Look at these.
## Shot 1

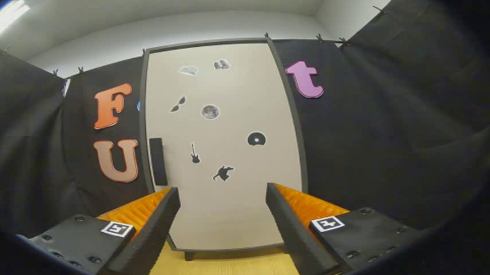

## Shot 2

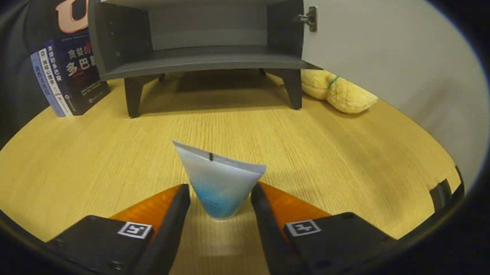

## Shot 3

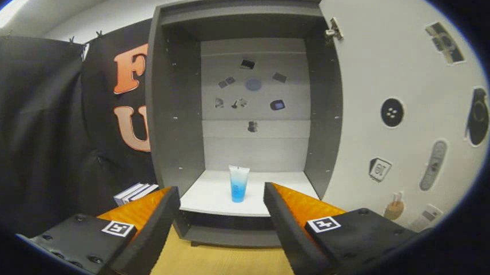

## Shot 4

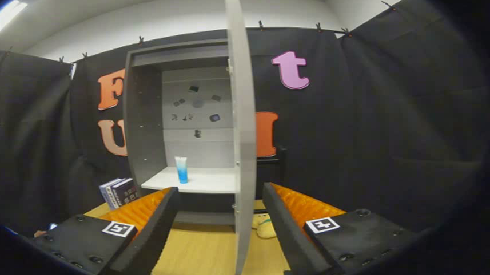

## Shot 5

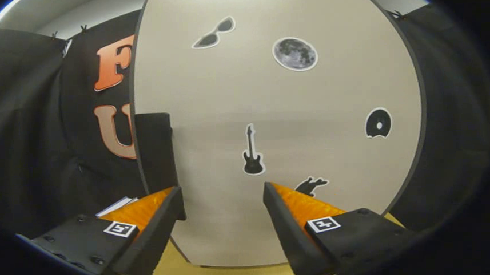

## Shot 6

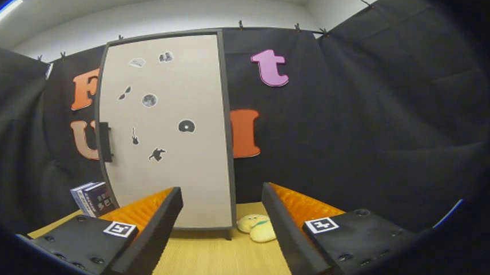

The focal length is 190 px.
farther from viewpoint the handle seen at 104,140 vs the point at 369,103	The point at 369,103
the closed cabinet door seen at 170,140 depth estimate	47.0 centimeters
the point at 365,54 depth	81.5 centimeters
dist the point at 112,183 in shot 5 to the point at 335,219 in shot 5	107.0 centimeters
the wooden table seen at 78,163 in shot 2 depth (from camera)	18.3 centimeters
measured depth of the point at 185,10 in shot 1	127.9 centimeters
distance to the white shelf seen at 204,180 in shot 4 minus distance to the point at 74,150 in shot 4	-20.6 centimeters
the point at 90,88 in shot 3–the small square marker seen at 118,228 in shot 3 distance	123.4 centimeters
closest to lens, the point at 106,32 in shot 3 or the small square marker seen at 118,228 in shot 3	The small square marker seen at 118,228 in shot 3
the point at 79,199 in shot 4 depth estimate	89.4 centimeters
